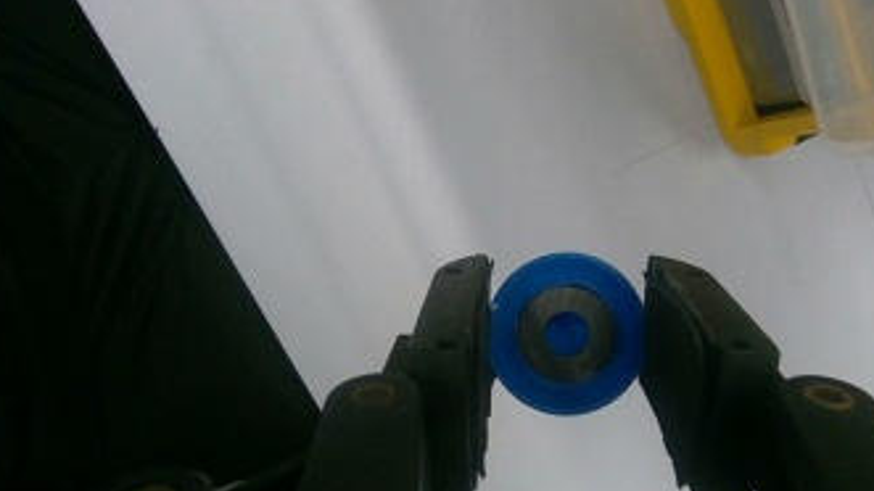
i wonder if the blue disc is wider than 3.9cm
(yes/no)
No.
